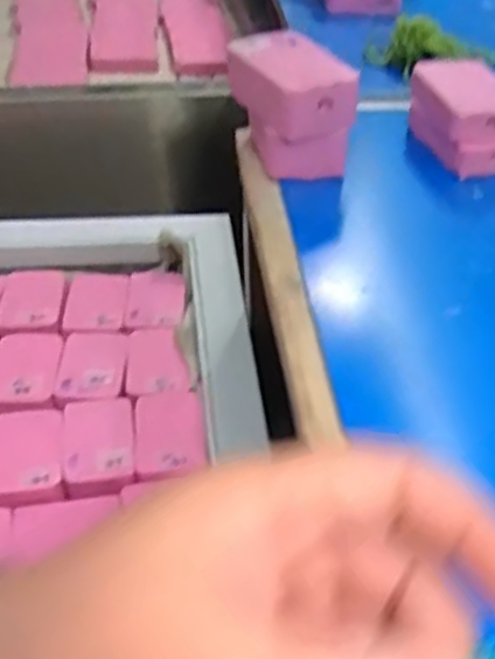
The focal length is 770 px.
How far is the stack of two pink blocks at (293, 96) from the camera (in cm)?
43.5
